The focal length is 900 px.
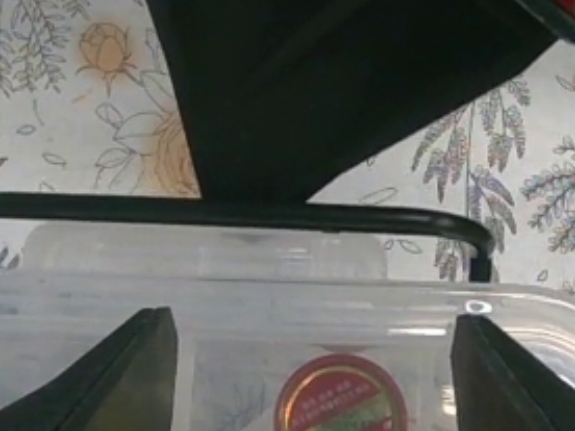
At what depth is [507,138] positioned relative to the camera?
29.4cm

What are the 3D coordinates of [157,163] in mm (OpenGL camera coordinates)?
(-44, 18, -307)

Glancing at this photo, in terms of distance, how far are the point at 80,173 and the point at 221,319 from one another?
162 mm

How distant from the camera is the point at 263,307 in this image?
16.1 centimetres

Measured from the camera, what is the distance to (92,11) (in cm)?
32.1

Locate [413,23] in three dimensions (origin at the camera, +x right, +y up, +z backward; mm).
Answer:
(19, 29, -135)

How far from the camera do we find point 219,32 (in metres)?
0.142

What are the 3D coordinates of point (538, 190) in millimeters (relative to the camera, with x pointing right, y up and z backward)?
(82, 8, -289)

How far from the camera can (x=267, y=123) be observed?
154 mm

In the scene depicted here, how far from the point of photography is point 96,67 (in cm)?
31.7

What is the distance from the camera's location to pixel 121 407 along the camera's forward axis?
0.111 m

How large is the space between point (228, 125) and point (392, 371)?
0.172 feet

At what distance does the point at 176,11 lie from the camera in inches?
5.46

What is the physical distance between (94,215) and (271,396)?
4.6 centimetres

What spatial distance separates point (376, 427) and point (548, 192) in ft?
0.505

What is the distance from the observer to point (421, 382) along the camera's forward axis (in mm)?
160

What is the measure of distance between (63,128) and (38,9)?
46 millimetres
